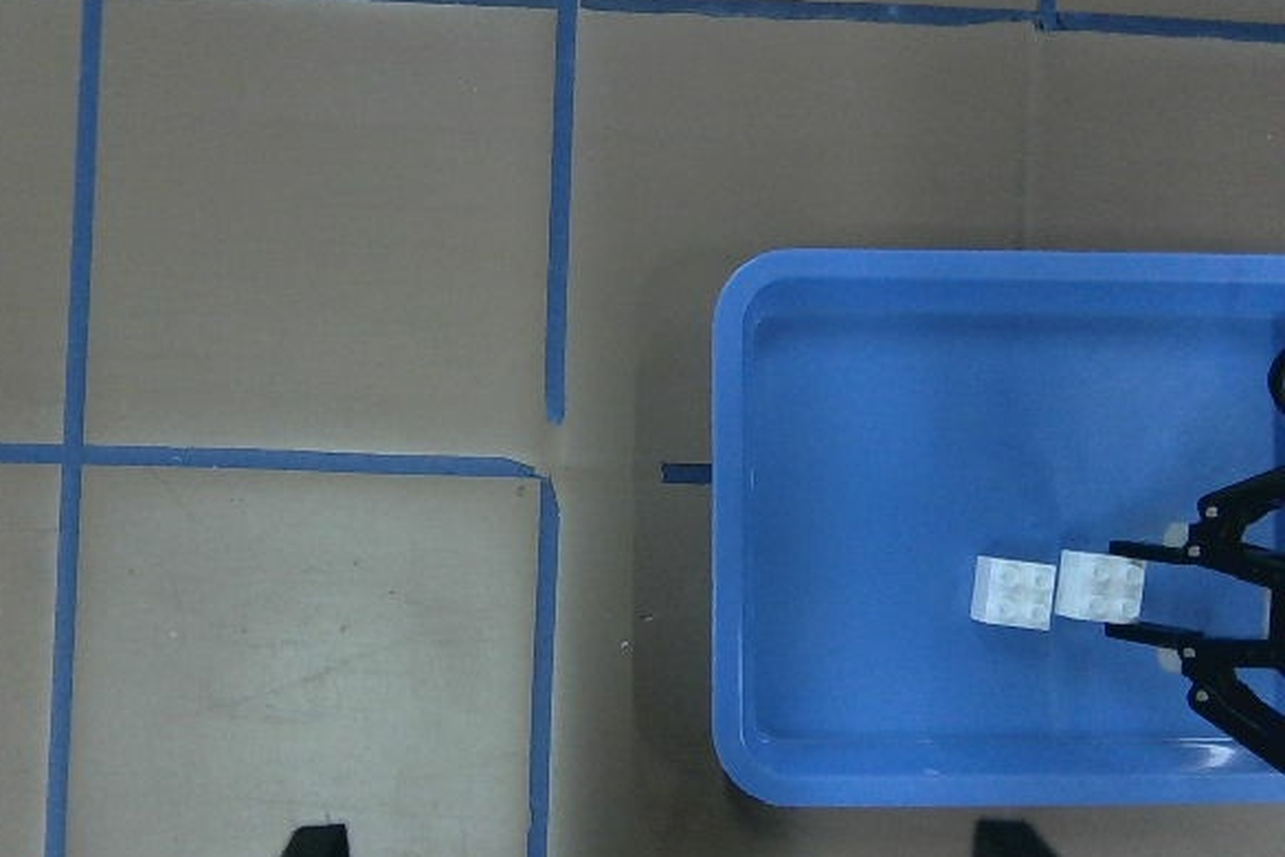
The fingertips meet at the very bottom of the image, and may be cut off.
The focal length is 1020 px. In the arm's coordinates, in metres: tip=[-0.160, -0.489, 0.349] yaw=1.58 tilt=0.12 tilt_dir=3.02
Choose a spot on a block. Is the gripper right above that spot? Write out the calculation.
Block: pixel (1013, 590)
Where the gripper would land: (602, 591)
Gap right in the image: about 0.200 m
Gap up in the image: about 0.001 m
Image right, in the arm's axes = (cos(yaw), sin(yaw)) = (cos(1.58), sin(1.58)) = (-0.009, 1.000)
Image up, in the arm's axes = (-sin(yaw), cos(yaw)) = (-1.000, -0.009)
Move = gap right * image right + gap up * image up = 0.200 * (-0.009, 1.000) + 0.001 * (-1.000, -0.009) = (-0.003, 0.200) m
Target = tip + move = (-0.160, -0.489) + (-0.003, 0.200) = (-0.163, -0.289) m
Distance to move = sqrt((-0.003)^2 + 0.200^2) = 0.200 m
Lined up (within 0.02 m)? 0.200 >= 0.02, so no
